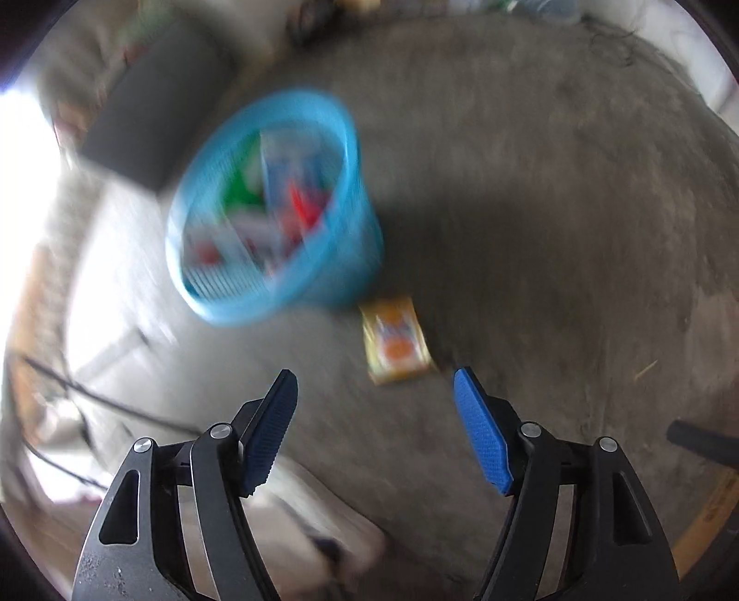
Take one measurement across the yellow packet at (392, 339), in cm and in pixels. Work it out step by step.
True size: about 7.6 cm
Endpoints: (364, 348), (422, 331)
Apparent size = sqrt((422 - 364)^2 + (348 - 331)^2) = 60 px
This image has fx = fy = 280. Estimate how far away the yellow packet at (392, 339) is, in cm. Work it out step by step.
Depth = focal length * true size / apparent size = 280 * 7.6 / 60 = 35.5 cm
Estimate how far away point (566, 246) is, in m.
0.307
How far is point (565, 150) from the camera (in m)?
0.319
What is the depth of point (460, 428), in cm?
31.9
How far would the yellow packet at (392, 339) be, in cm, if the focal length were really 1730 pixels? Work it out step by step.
Depth = focal length * true size / apparent size = 1730 * 7.6 / 60 = 219.1 cm
